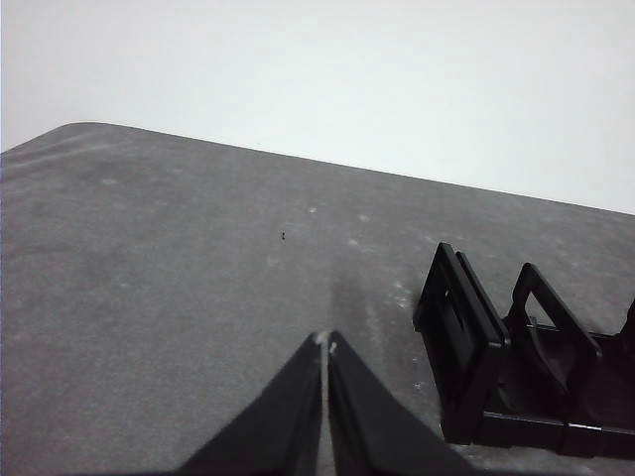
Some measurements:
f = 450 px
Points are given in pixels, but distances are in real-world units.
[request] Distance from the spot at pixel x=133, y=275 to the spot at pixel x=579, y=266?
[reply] 19.2 inches.
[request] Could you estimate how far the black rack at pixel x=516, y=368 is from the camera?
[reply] 13.4 inches.
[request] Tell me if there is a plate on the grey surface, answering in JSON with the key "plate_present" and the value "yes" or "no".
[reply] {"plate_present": "no"}
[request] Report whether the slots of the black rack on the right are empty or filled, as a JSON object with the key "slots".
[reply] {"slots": "empty"}
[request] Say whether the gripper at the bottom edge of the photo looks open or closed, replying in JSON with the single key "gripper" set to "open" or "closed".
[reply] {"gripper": "closed"}
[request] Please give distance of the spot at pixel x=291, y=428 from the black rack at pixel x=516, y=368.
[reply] 12.2 inches.
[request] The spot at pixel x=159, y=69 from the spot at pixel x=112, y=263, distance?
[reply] 15.6 inches.
